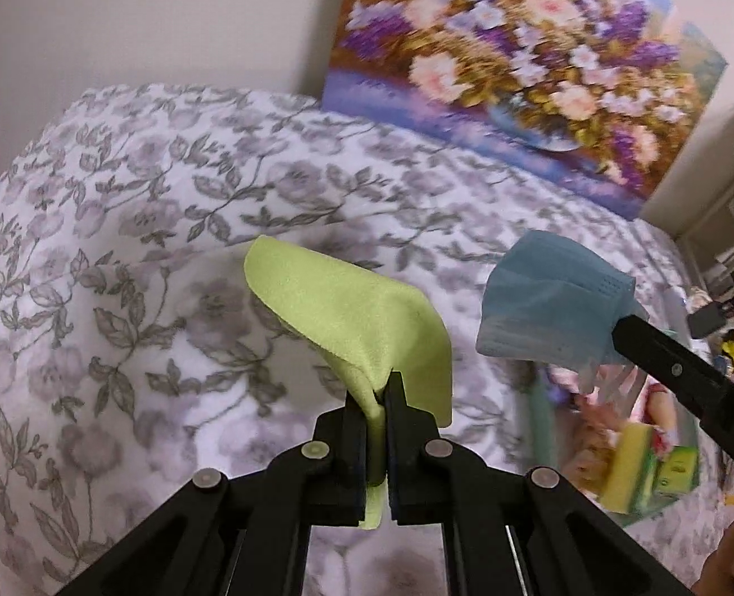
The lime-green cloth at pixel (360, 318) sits 11.0cm from the camera.
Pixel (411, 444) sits 8.2cm from the camera.
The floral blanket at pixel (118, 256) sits 27.4cm from the camera.
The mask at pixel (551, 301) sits 14.6cm from the camera.
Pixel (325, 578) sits 18.7cm from the camera.
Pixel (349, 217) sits 35.3cm from the camera.
